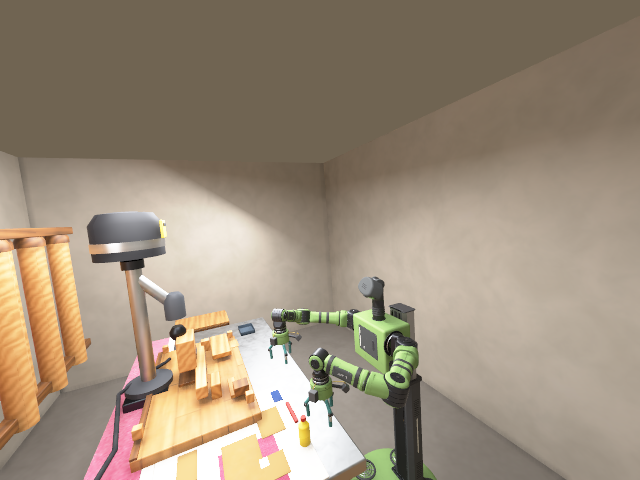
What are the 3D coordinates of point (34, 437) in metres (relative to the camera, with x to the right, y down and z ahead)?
(-2.549, 1.763, 2.349)

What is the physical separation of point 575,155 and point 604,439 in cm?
161.3

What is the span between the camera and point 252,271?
150.01 inches

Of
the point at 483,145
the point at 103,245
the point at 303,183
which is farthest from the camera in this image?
the point at 303,183

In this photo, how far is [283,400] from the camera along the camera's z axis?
150.5 centimetres

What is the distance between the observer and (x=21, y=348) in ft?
4.528

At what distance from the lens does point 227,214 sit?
3.618 m

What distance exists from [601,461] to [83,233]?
4.723 metres

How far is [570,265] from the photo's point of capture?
1544 mm

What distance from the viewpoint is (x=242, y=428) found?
132.4 cm

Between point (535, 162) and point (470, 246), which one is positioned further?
point (470, 246)

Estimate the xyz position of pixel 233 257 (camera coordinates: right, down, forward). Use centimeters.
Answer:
(-121.2, 24.5, 368.5)

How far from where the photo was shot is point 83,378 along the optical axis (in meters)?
3.042

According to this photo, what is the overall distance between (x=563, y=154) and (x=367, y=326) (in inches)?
59.16

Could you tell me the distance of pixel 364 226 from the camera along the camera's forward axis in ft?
11.062

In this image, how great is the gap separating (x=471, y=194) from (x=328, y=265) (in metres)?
2.640

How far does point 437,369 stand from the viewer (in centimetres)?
253.7

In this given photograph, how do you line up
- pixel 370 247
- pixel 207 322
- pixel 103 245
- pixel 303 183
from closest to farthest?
pixel 103 245, pixel 207 322, pixel 370 247, pixel 303 183

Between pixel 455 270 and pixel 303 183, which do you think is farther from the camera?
pixel 303 183

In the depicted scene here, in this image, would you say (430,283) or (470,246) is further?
(430,283)

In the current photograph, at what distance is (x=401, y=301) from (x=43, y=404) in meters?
3.817

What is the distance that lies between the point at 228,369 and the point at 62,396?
8.676 ft

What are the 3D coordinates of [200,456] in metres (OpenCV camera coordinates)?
(-0.537, 0.974, 1.183)
